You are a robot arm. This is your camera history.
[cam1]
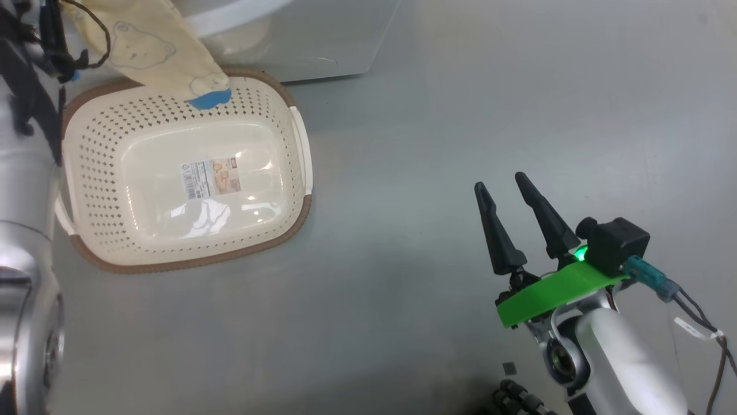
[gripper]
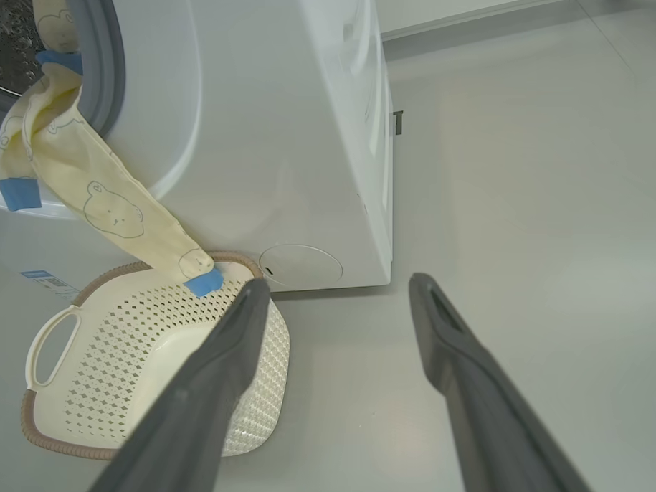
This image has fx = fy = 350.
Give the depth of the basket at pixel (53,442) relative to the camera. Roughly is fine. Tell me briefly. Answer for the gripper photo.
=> Approximately 348 millimeters.
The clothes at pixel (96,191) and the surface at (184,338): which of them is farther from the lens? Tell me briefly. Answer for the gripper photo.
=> The surface at (184,338), it's more distant.
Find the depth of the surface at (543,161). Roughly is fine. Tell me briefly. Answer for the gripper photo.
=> It's roughly 590 millimeters from the lens.
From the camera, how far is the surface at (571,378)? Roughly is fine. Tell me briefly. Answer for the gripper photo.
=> Looks like 380 millimeters.
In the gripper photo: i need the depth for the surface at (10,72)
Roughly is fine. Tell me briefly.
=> About 442 millimeters from the camera.
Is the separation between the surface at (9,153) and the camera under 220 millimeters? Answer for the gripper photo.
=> No
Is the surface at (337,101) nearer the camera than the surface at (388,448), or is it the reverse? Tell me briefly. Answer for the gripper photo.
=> The surface at (337,101) is in front.
